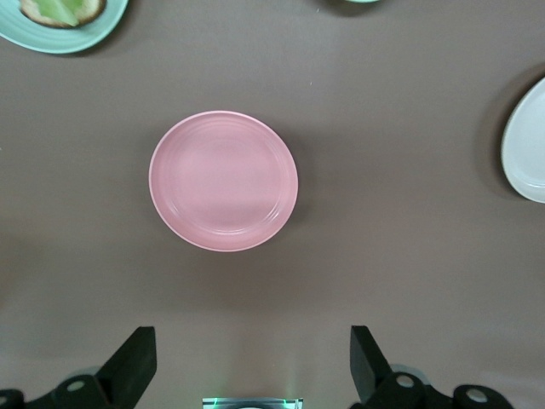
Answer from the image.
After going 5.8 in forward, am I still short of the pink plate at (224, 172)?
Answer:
yes
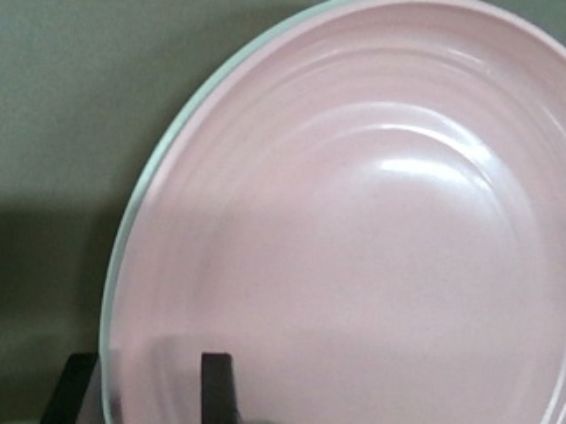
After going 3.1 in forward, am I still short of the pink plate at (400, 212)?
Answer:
no
